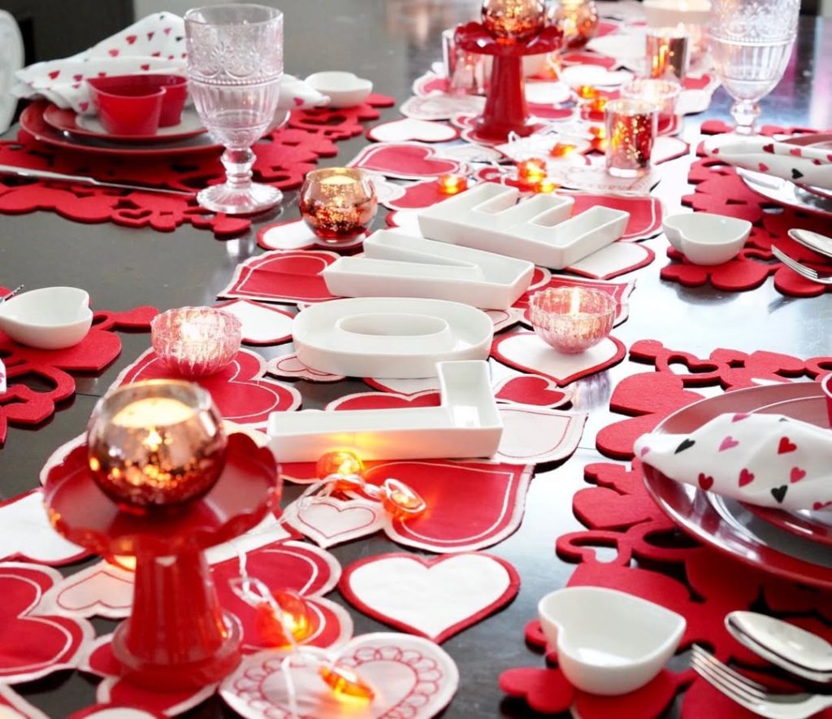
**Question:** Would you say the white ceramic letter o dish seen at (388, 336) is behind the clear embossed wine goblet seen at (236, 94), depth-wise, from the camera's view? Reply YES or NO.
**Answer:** NO.

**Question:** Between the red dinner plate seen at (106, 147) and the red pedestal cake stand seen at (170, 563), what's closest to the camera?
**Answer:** The red pedestal cake stand.

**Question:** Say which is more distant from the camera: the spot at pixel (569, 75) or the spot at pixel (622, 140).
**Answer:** The spot at pixel (569, 75).

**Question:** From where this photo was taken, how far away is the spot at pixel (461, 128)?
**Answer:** ~1.80 m.

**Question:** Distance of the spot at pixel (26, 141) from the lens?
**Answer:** ~1.73 m.

